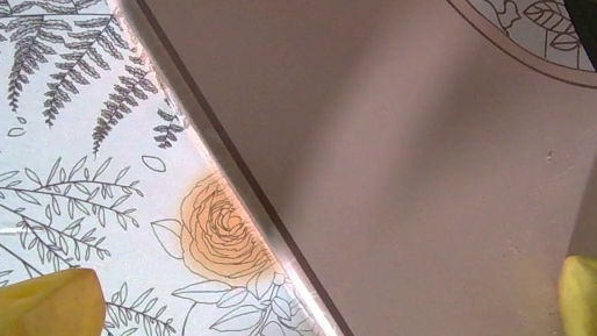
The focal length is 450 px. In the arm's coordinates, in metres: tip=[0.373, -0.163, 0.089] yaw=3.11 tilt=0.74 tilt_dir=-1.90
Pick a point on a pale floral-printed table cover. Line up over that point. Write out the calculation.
Pale floral-printed table cover: pixel (76, 166)
Going straight down, the gripper lands at: (327, 287)
Error right in the image ≈ -0.070 m
Error up in the image ≈ 0.034 m
Image right, in the arm's axes = (cos(yaw), sin(yaw)) = (cos(3.11), sin(3.11)) = (-1.000, 0.032)
Image up, in the arm's axes = (-sin(yaw), cos(yaw)) = (-0.032, -1.000)
Move = error right · image right + error up · image up = -0.070 · (-1.000, 0.032) + 0.034 · (-0.032, -1.000) = (0.069, -0.036) m
Target = tip + move = (0.373, -0.163) + (0.069, -0.036) = (0.442, -0.199) m
Distance to move = √(0.069² + (-0.036)²) = 0.078 m
Lined up to begin with (within 0.02 m)? 0.078 ≥ 0.02, so no
